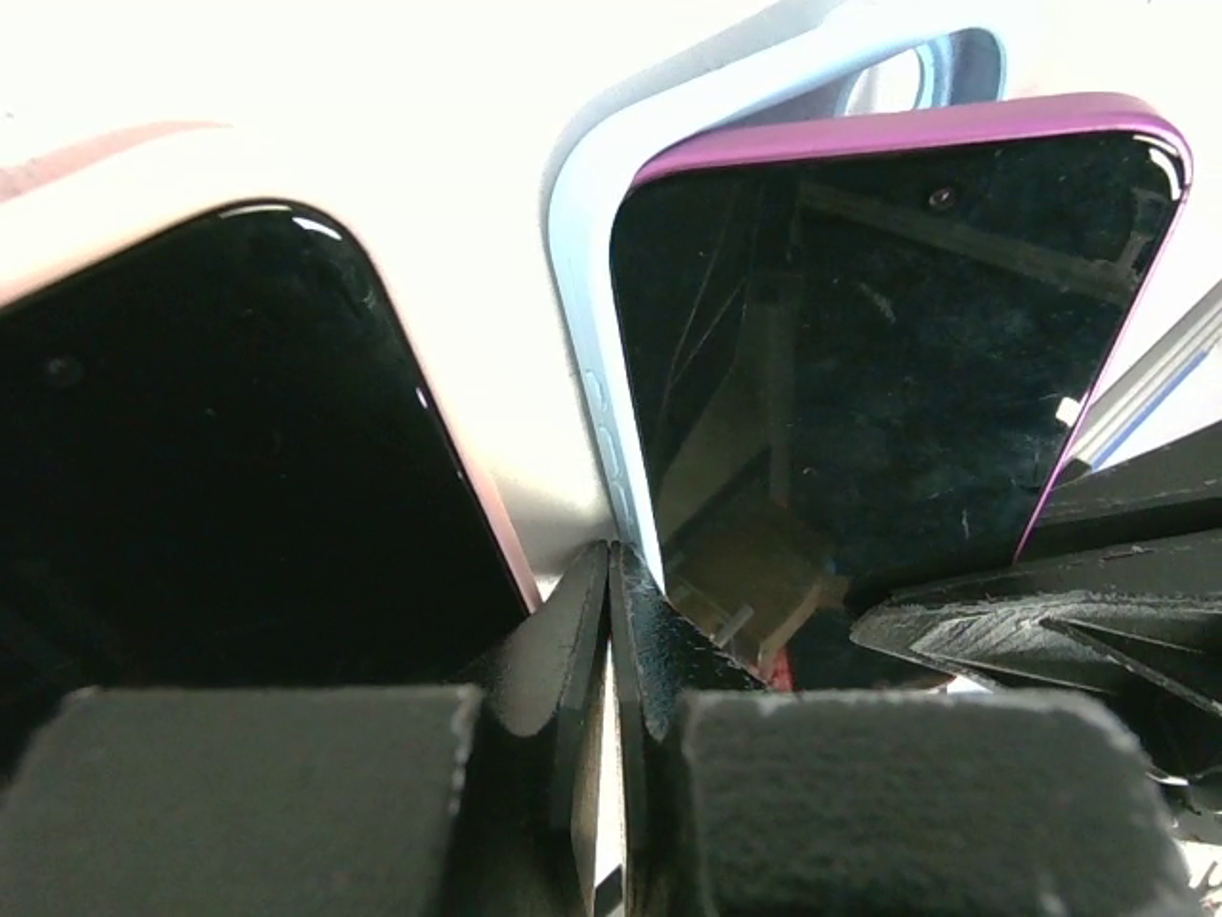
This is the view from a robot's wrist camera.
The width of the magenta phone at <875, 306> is 7.4 centimetres.
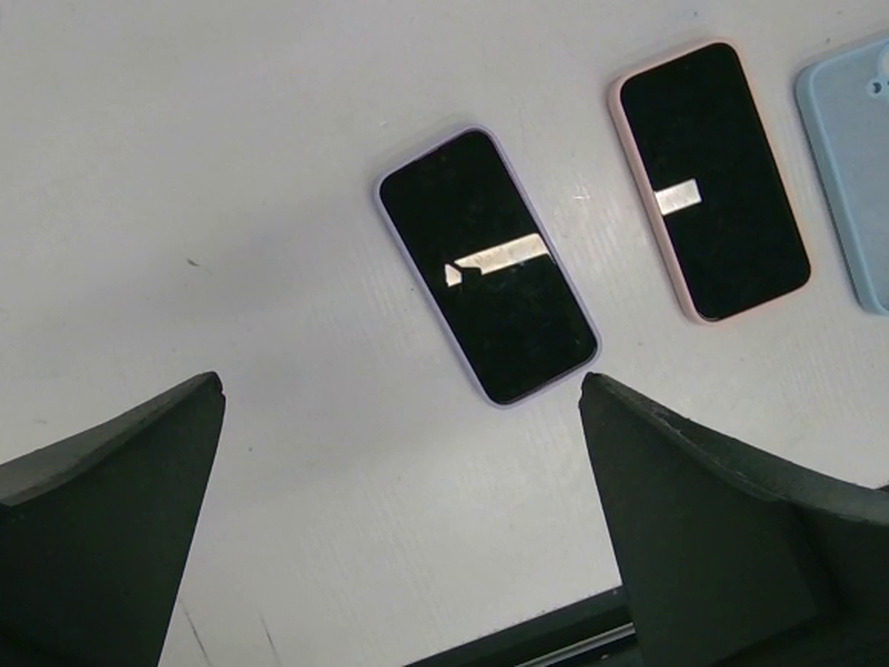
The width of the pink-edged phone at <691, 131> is 7.6 centimetres.
